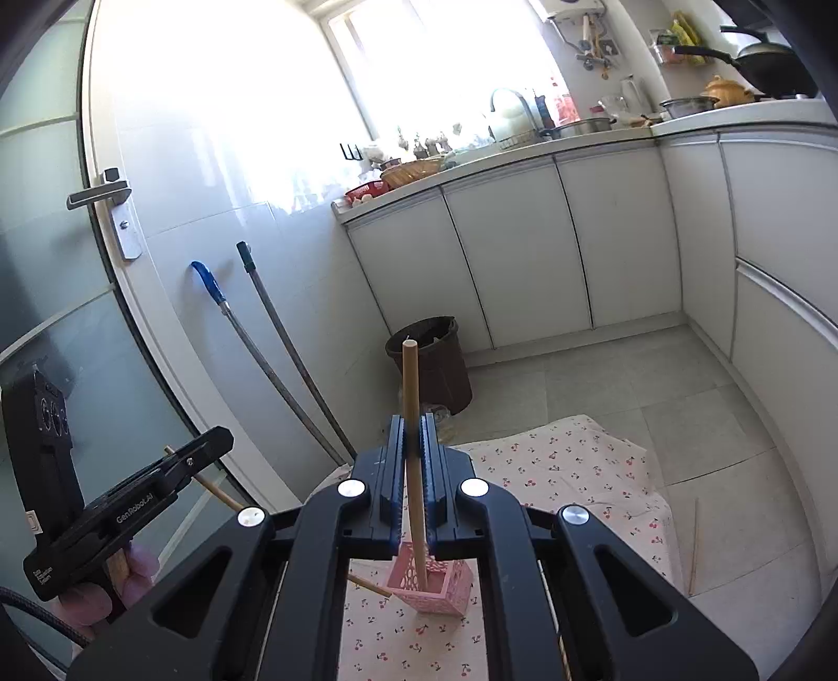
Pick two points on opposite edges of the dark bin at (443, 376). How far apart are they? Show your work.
Actual span ≈ 31.8 cm
Edges: (418, 321), (435, 404)
Span in the image = √((435 − 418)² + (404 − 321)²) = 85 px
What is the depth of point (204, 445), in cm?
16.7
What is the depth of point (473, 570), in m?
0.361
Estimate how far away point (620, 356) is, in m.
1.016
